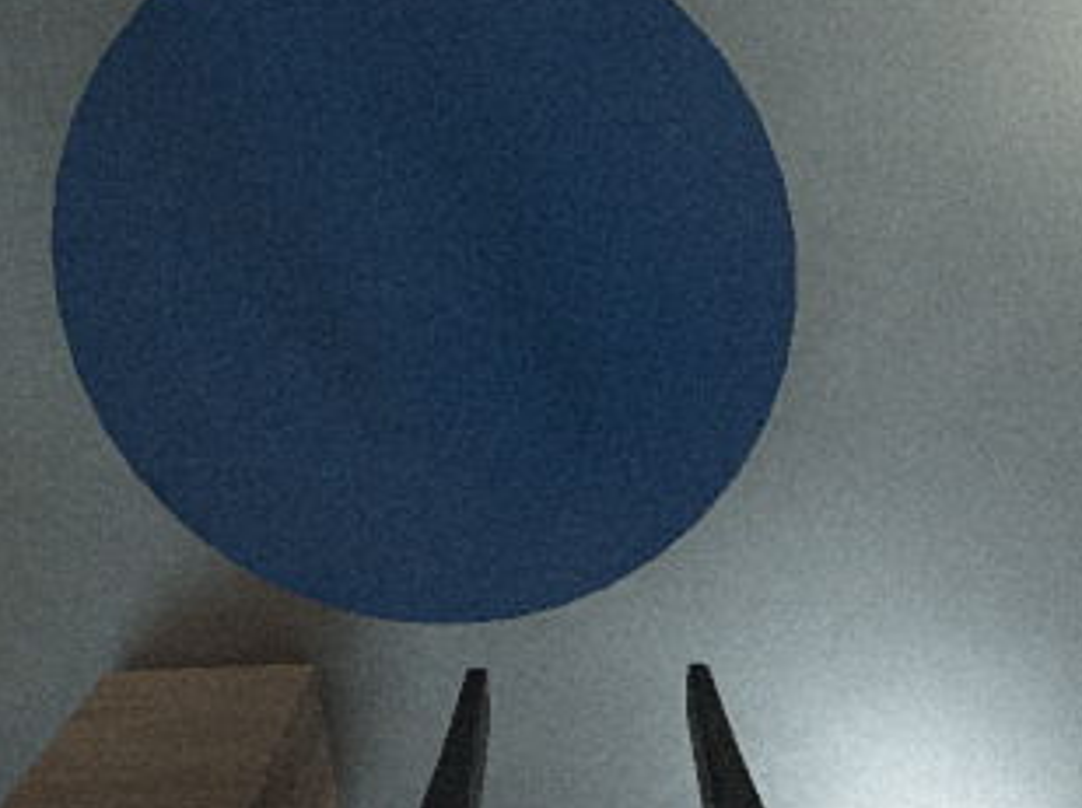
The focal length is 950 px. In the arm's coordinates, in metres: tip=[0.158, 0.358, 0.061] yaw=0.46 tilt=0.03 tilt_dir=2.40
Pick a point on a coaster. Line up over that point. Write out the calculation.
Coaster: pixel (425, 257)
Where the gripper would land: (587, 589)
Offset right in the picture: about -0.018 m
Offset up in the picture: about 0.050 m
Picture right, in the arm's axes = (cos(yaw), sin(yaw)) = (cos(0.46), sin(0.46)) = (0.896, 0.444)
Picture up, in the arm's axes = (-sin(yaw), cos(yaw)) = (-0.444, 0.896)
Move = offset right * picture right + offset up * picture up = -0.018 * (0.896, 0.444) + 0.050 * (-0.444, 0.896) = (-0.038, 0.037) m
New position = tip + move = (0.158, 0.358) + (-0.038, 0.037) = (0.120, 0.395) m
Length of the move = sqrt((-0.038)^2 + 0.037^2) = 0.053 m
Lined up before the move (within 0.02 m)? 0.053 >= 0.02, so no
